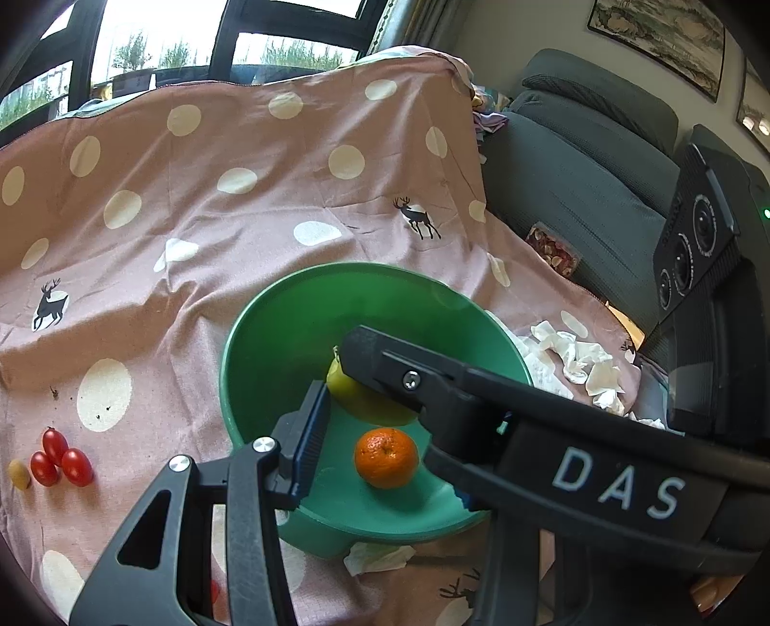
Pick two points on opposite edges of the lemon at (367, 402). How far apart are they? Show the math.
Physical size ≈ 3.5 cm
Edges: (328, 371), (398, 426)
Size in pixels = √((398 - 328)² + (426 - 371)²) = 89 px
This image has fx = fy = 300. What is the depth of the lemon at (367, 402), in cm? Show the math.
Distance = focal length × physical size / size in pixels = 300 × 3.5 / 89 = 11.8 cm
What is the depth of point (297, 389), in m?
0.220
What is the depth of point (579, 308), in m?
0.502
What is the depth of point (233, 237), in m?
0.335
